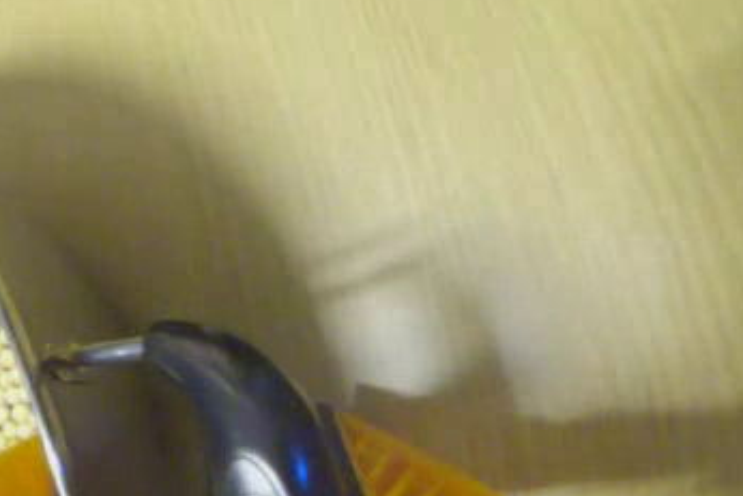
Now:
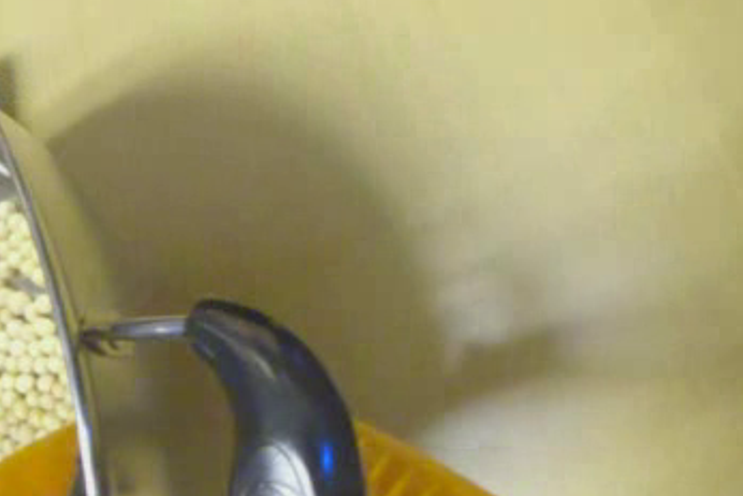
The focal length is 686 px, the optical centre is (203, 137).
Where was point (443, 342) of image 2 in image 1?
out of view
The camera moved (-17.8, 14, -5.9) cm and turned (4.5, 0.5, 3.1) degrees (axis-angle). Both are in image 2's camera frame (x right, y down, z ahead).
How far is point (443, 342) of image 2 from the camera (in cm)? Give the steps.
In image 1: out of view, so can't triangulate
Depth by eye ≈ 24.2 cm
